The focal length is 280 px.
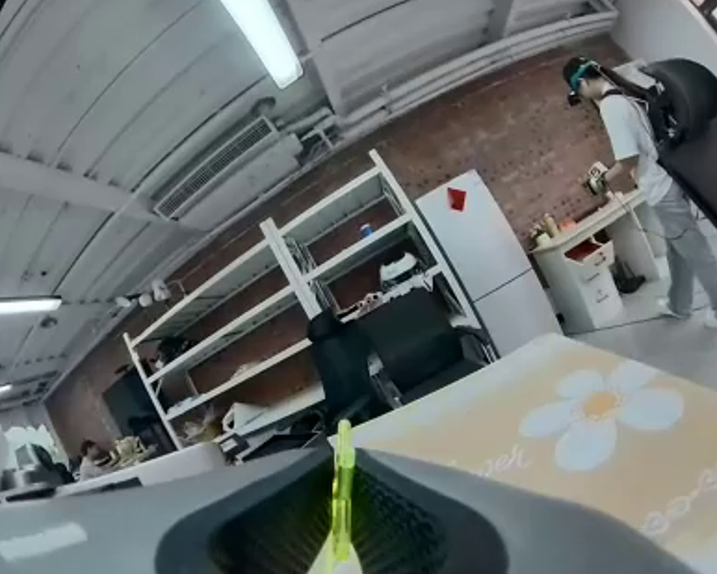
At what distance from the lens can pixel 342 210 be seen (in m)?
2.331

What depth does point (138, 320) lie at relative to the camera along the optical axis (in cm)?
294.9

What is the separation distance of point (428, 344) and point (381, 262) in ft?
3.551

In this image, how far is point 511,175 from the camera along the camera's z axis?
2362mm

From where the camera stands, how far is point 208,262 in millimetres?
2813

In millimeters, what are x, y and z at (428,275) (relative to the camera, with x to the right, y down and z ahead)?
(457, -76, 1822)

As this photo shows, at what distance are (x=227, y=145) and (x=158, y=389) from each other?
240.0cm

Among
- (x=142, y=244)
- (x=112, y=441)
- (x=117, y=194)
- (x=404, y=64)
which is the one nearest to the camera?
(x=117, y=194)

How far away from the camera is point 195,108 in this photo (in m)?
1.679

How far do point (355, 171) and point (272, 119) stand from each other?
884 mm

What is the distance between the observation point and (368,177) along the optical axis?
1.970 meters

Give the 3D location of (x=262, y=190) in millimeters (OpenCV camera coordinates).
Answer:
(-928, -961, 2615)

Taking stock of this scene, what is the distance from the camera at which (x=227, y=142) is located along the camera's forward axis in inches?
75.65

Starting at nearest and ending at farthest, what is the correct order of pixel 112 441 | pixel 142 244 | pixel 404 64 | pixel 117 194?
pixel 117 194
pixel 404 64
pixel 142 244
pixel 112 441

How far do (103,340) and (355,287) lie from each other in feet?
12.195

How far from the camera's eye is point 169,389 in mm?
2737

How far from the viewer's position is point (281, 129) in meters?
2.246

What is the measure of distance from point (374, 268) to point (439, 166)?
1.121 meters

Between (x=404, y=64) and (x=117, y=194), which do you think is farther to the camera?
(x=404, y=64)

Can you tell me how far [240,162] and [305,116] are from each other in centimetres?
76.0

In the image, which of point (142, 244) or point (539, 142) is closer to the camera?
point (539, 142)

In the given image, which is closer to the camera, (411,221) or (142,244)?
(411,221)

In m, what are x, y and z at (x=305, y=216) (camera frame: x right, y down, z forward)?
(-0.391, -0.531, 2.051)
